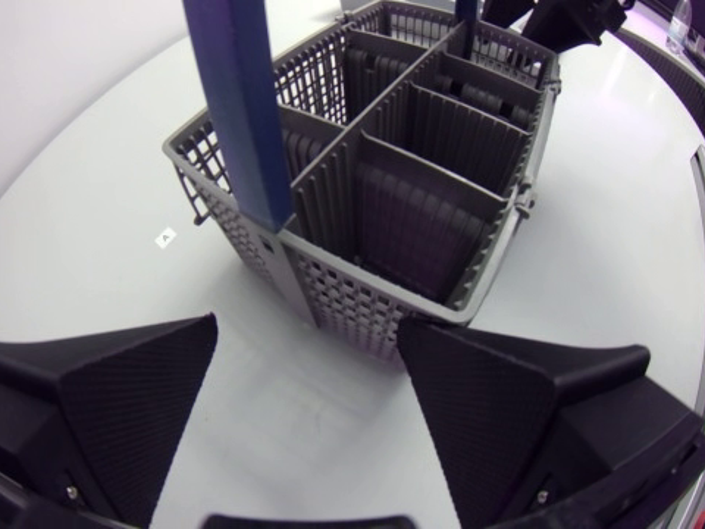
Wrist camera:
the spot at 275,310 z-depth	8.6 inches
measured depth of the spot at 370,484	6.6 inches
the spot at 166,445 camera range	2.9 inches
the spot at 370,484 to the spot at 479,326 dist	4.8 inches
closer: the spot at 376,479 or the spot at 135,27	The spot at 376,479
the spot at 479,326 depth estimate	8.3 inches
the spot at 160,202 camera depth	10.5 inches
the spot at 160,202 to the spot at 166,445 dist	10.0 inches
